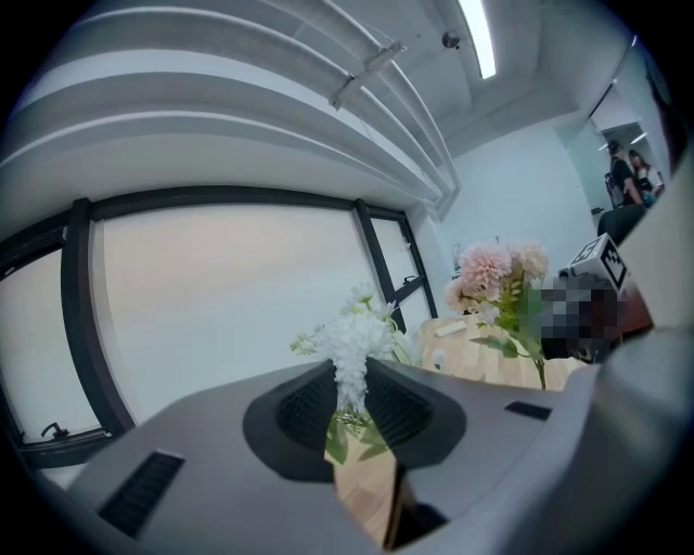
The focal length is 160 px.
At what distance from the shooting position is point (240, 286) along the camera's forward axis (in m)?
0.654

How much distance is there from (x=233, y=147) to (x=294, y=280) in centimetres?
66.3

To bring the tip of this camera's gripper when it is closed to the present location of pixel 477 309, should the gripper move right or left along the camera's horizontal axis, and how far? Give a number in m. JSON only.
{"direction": "right", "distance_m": 0.144}

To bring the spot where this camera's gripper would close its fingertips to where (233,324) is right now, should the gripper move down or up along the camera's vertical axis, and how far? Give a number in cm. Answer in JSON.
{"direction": "down", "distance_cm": 14.6}

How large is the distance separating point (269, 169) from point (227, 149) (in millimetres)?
231

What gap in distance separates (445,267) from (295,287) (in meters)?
1.714

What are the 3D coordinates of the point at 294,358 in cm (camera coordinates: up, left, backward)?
(-40.1, 26.8, -74.6)

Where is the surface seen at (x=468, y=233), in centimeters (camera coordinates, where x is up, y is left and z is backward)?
(70.3, -189.9, -219.3)

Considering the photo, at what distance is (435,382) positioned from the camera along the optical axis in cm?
7.0

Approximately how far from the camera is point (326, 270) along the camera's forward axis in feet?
3.329

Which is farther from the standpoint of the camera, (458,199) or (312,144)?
(458,199)

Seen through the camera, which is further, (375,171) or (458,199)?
(458,199)

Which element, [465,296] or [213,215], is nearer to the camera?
[465,296]

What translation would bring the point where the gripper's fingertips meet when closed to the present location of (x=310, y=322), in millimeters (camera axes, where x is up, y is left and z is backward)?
(-188, 212, -748)

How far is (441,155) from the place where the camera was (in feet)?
3.964

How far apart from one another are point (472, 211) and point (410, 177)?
1397mm

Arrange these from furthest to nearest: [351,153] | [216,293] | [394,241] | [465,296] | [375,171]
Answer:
1. [394,241]
2. [375,171]
3. [351,153]
4. [216,293]
5. [465,296]

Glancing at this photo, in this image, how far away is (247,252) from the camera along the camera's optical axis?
70.7 cm

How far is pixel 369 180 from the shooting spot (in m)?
1.024

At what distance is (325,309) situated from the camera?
0.946 metres

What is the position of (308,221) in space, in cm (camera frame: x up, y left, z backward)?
(36.2, 25.5, -100.0)

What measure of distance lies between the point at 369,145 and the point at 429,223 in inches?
46.86

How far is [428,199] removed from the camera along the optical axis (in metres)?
2.199

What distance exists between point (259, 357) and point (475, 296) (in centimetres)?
79.6

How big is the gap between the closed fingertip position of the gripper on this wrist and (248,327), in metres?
0.713

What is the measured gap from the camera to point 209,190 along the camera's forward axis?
0.563 m

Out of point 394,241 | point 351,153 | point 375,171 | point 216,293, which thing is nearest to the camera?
point 216,293
